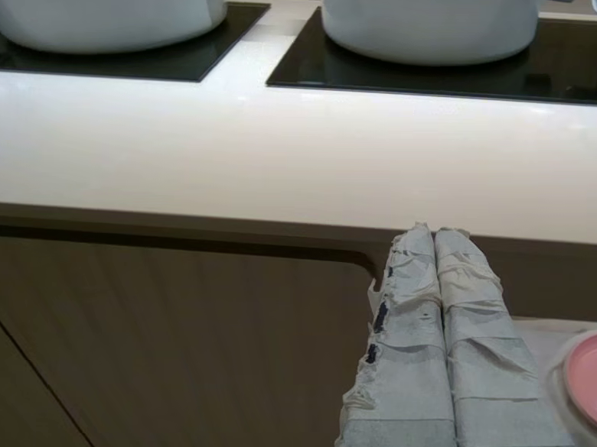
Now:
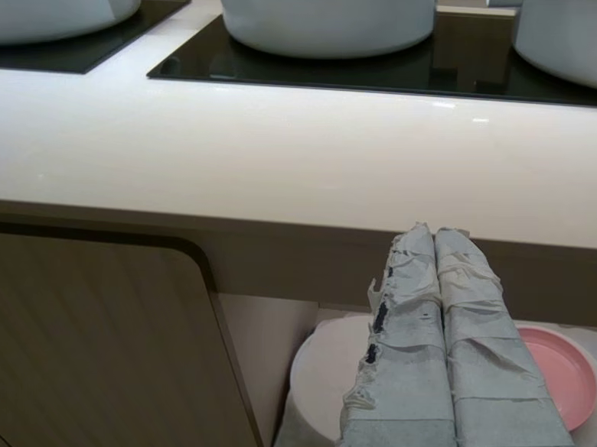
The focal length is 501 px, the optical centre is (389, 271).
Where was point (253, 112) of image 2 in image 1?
[385, 121]
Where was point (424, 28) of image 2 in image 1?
[527, 35]
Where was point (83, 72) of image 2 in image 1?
[197, 80]
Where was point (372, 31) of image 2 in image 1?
[484, 38]
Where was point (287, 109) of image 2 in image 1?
[416, 117]
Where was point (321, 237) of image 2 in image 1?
[504, 246]
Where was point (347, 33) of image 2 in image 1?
[460, 40]
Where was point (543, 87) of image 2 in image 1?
out of view
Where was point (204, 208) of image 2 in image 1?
[381, 218]
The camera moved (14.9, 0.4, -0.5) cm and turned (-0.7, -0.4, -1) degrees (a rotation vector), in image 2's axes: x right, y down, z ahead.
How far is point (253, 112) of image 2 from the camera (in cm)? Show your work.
In image 1: (385, 121)
Lens distortion: small
Without the rotation = (385, 121) rotated by (0.7, 0.4, 1) degrees = (391, 114)
Parallax in x = 391 − 253 = 138 px
Pixels from centre = 391 − 389 = 2 px
Depth = (focal length × move right − pixels from centre × move ahead) ÷ parallax = (501 × 14.9 − 2 × (-0.5)) ÷ 138 = (7464.9 − (-1)) ÷ 138 = 7465.9 ÷ 138 = 54.1 cm
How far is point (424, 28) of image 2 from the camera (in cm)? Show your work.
In image 1: (527, 35)
Lens distortion: small
Without the rotation = (527, 35) rotated by (0.7, 0.4, 1) degrees = (536, 30)
Parallax in x = 536 − 424 = 112 px
Pixels from centre = 536 − 389 = 147 px
Depth = (focal length × move right − pixels from centre × move ahead) ÷ parallax = (501 × 14.9 − 147 × (-0.5)) ÷ 112 = (7464.9 − (-73.5)) ÷ 112 = 7538.4 ÷ 112 = 67.3 cm
